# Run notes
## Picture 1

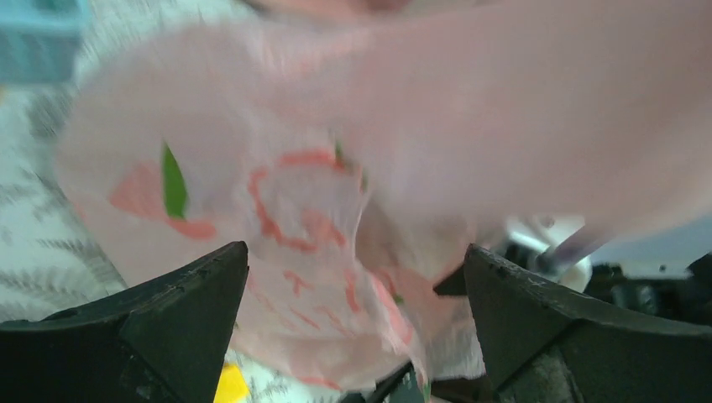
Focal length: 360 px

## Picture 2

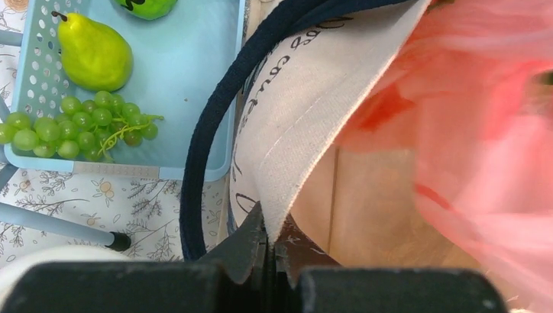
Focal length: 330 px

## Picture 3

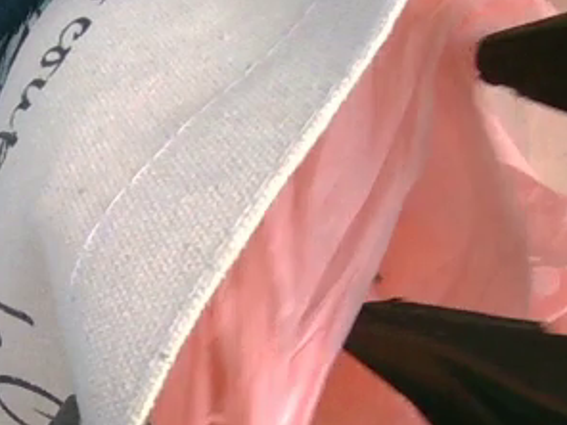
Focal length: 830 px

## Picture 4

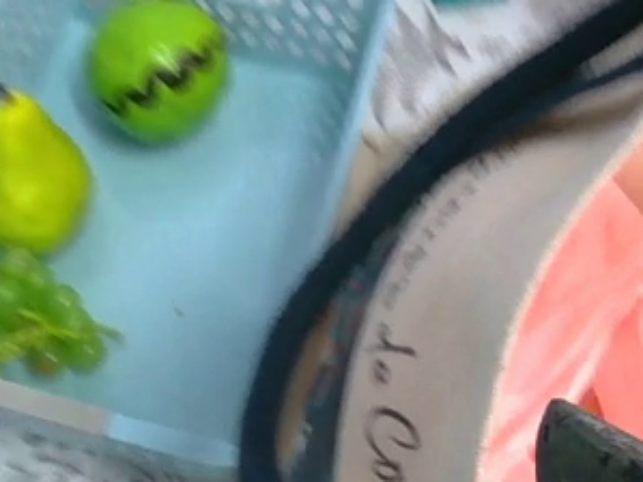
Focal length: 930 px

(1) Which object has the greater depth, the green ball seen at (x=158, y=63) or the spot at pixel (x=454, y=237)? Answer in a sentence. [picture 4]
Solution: That's the green ball seen at (x=158, y=63).
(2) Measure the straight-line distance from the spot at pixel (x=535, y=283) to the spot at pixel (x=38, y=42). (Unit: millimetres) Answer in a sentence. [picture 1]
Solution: I'd say 302 mm.
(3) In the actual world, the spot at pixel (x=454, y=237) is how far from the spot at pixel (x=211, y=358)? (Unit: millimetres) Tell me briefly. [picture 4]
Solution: Straight line: 258 mm.
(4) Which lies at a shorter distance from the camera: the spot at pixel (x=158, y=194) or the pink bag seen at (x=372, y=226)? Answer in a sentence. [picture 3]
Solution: The spot at pixel (x=158, y=194) is in front.
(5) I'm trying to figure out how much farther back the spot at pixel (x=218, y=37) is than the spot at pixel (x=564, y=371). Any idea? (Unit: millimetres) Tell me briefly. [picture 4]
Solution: by 222 mm
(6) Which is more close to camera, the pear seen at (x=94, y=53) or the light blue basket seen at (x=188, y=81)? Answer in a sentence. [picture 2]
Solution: The pear is nearer the lens.
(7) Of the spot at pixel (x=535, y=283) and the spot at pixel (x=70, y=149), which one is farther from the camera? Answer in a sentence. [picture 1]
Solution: The spot at pixel (x=70, y=149) is the farther one.
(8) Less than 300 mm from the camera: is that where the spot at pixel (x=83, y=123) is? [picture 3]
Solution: Yes.
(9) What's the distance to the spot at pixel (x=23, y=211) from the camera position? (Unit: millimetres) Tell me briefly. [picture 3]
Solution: Roughly 137 mm from the viewpoint.
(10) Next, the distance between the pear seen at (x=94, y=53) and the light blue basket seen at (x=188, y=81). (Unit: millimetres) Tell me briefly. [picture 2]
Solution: 103 mm
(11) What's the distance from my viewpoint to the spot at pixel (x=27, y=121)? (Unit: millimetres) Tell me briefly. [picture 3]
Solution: Around 143 mm.
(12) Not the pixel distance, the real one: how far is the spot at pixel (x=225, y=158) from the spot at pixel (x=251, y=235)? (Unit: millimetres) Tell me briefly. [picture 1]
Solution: roughly 69 mm
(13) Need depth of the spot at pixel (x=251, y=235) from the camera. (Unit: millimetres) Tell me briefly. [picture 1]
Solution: About 291 mm from the camera.
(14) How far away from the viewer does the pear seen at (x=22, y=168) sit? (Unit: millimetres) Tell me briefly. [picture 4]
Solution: Maybe 451 mm.
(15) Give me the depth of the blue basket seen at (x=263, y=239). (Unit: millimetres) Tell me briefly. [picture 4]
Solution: Looks like 522 mm.
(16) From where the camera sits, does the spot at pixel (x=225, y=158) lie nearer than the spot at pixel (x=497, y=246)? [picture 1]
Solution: No.
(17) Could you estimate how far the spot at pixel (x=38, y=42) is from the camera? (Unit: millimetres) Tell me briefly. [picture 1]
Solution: Looks like 222 mm.
